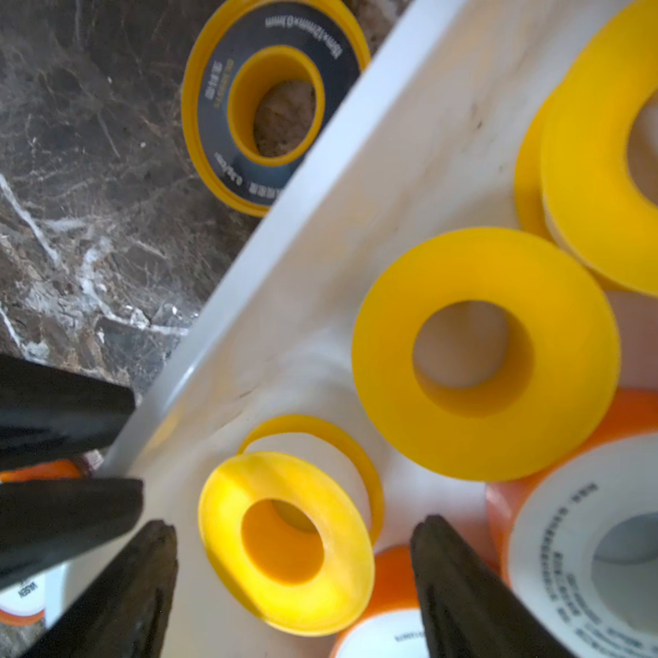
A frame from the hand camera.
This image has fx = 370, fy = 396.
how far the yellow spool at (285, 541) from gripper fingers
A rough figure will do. Roughly 3 cm
